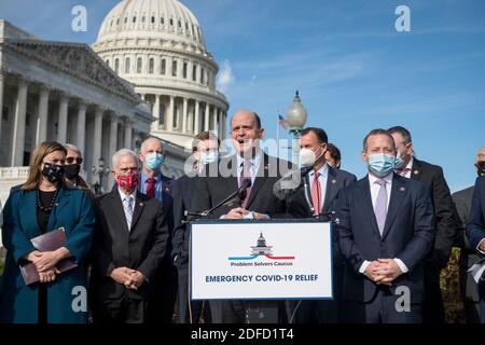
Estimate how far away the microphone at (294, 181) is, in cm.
549.2
